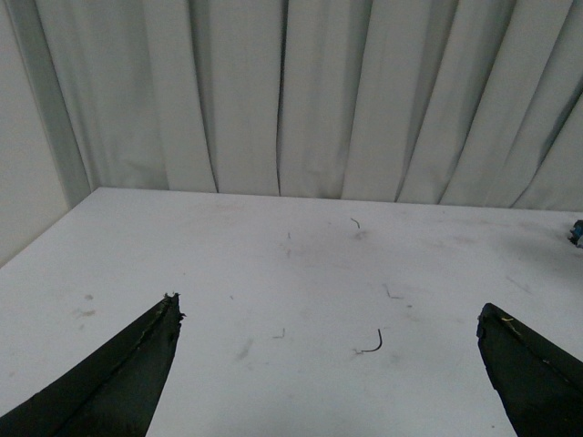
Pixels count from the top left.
**Question:** Tell me the distance from the viewpoint to the spot at (408, 19).
a: 143.8 cm
b: 51.3 cm
c: 85.9 cm
**Answer:** b

**Question:** The spot at (133, 377) nearer to the lens than the spot at (512, 35)?
a: Yes
b: No
**Answer:** a

**Question:** Of the spot at (522, 230) and the spot at (512, 353), which sits deeper in the scene?
a: the spot at (522, 230)
b: the spot at (512, 353)
**Answer:** a

